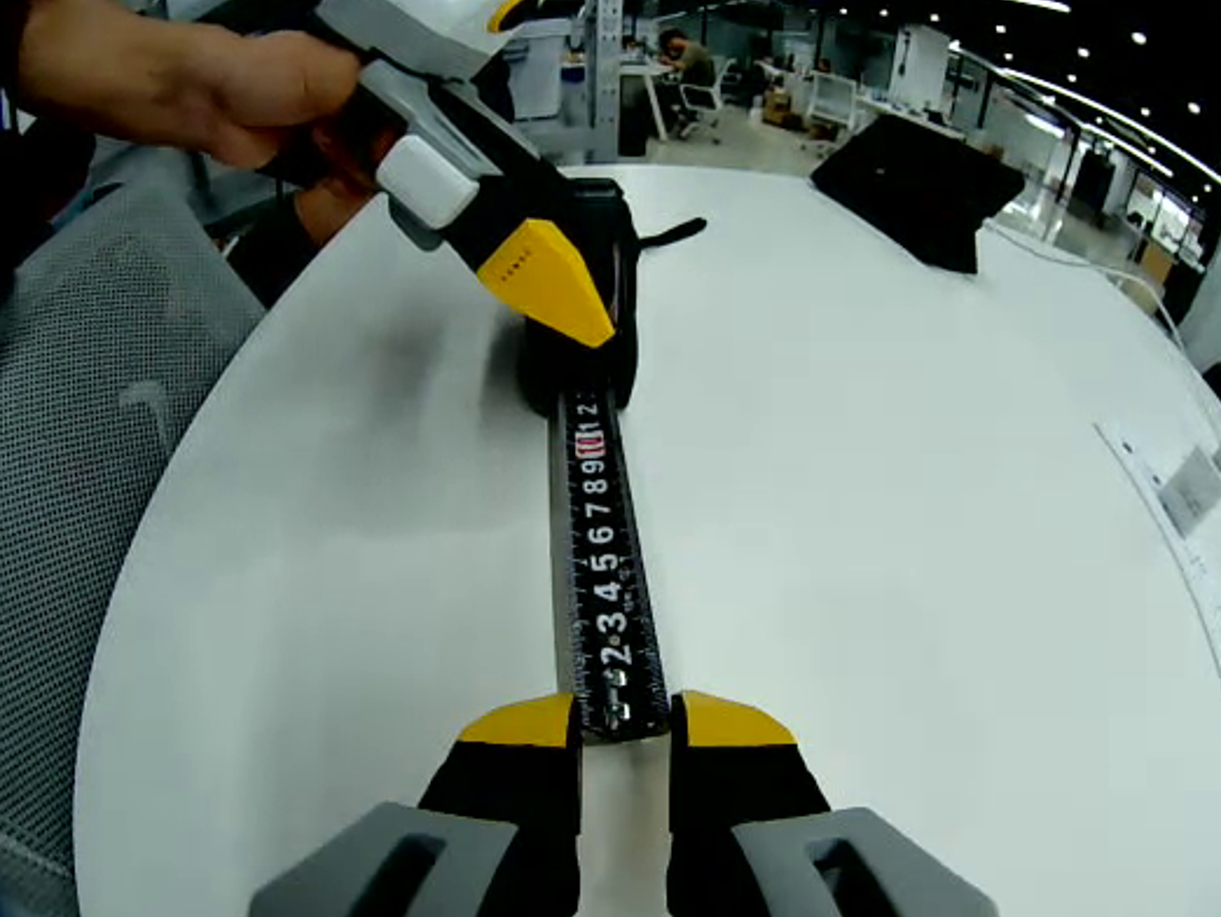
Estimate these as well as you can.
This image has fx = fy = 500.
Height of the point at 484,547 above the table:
0.0 centimetres
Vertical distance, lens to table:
14.7 centimetres
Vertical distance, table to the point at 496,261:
7.6 centimetres
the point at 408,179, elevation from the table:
10.6 centimetres
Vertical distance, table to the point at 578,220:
8.0 centimetres
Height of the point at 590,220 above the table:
8.0 centimetres
